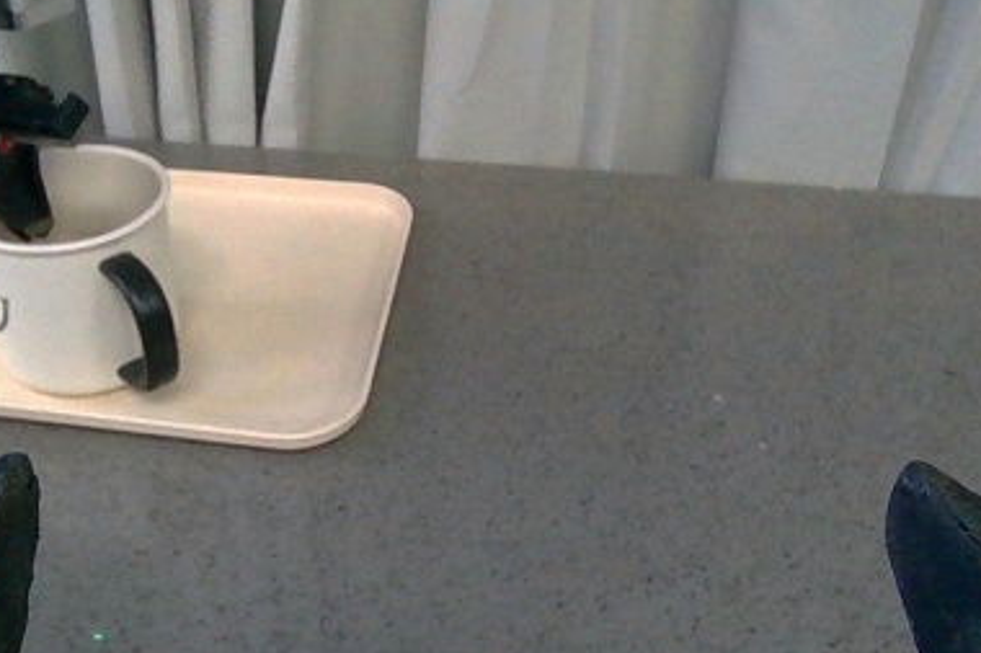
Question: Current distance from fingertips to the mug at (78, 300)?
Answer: Around 37.0 centimeters to the mug at (78, 300).

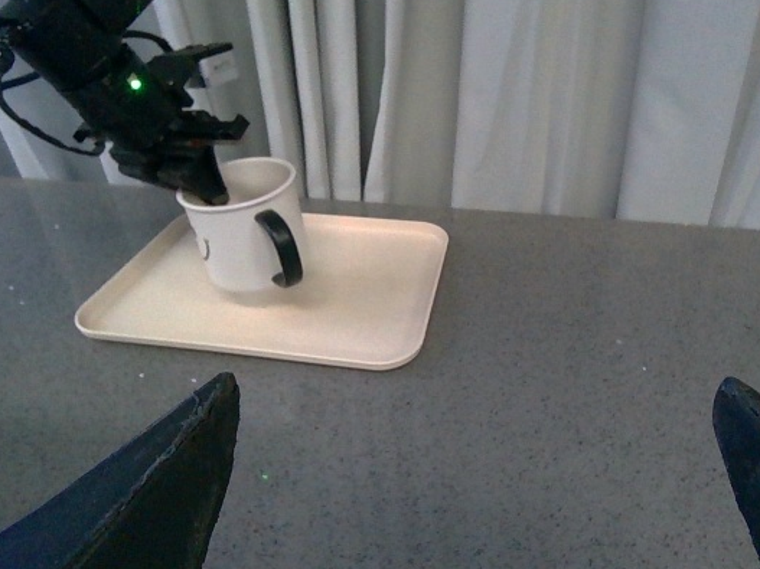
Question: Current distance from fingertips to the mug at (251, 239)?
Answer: Around 39.9 centimeters to the mug at (251, 239).

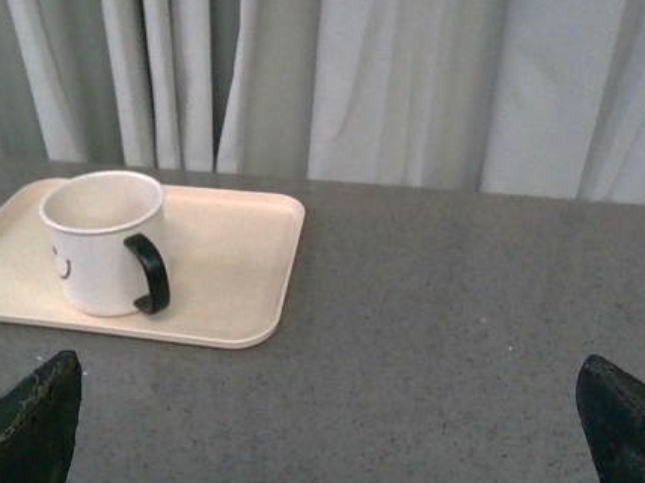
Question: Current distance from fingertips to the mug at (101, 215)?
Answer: Around 44.0 centimeters to the mug at (101, 215).

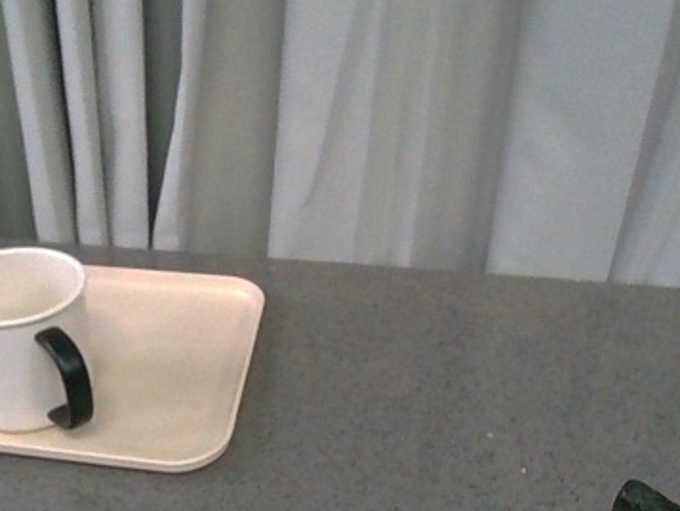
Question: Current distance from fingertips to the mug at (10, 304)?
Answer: Around 44.1 centimeters to the mug at (10, 304).

